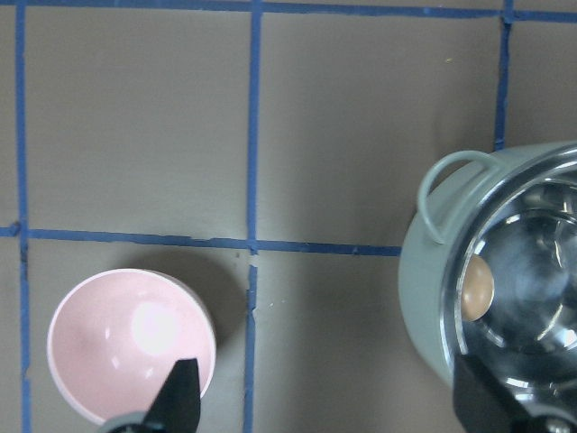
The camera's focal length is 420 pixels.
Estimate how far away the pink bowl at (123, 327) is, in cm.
41.5
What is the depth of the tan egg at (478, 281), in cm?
39.3
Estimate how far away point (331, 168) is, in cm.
46.5
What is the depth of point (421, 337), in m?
0.352
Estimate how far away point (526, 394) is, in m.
0.387
